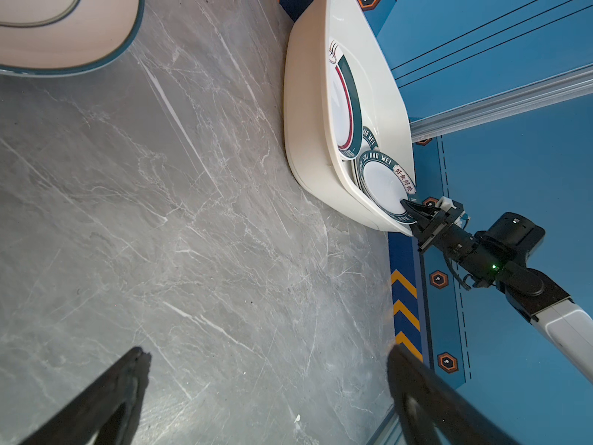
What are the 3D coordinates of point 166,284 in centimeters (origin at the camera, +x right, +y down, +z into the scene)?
(-11.3, 5.1, 20.6)

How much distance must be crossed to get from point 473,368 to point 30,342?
33.34 inches

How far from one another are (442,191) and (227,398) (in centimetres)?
74.8

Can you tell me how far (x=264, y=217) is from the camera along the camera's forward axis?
32.0 cm

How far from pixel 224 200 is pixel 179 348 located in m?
0.14

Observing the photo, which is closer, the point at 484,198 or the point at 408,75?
the point at 408,75

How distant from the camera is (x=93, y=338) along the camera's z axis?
159mm

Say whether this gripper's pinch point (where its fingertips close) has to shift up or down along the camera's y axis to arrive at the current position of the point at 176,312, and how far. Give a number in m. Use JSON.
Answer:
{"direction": "down", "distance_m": 0.025}

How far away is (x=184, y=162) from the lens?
0.23m

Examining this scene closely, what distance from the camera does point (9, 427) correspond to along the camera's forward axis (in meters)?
0.12

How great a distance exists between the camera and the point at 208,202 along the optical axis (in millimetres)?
249

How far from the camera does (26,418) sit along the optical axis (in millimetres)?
129

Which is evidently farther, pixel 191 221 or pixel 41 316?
pixel 191 221

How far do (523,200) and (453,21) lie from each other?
43.2 cm

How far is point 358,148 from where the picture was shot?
501mm

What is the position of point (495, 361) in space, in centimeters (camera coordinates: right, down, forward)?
(46.7, 30.8, 65.9)

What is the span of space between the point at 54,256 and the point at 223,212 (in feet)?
0.47

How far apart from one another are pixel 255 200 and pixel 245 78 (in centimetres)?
14.8

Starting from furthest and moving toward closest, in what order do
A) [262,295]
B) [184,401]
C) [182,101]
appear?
[262,295], [182,101], [184,401]

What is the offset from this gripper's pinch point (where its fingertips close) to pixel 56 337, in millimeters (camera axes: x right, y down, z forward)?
(-142, 19, 49)

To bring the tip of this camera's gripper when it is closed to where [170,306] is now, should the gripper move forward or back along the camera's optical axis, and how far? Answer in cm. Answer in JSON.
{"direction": "forward", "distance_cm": 11.2}

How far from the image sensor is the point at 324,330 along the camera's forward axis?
0.41 metres

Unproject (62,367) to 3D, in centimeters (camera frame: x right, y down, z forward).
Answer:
(-15.0, 8.7, 14.5)

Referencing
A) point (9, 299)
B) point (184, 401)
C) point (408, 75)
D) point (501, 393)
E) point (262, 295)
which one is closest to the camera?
point (9, 299)

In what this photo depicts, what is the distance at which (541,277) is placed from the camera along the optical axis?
44.8 cm

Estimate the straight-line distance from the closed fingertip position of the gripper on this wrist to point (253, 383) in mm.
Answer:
222

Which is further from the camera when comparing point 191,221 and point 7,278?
point 191,221
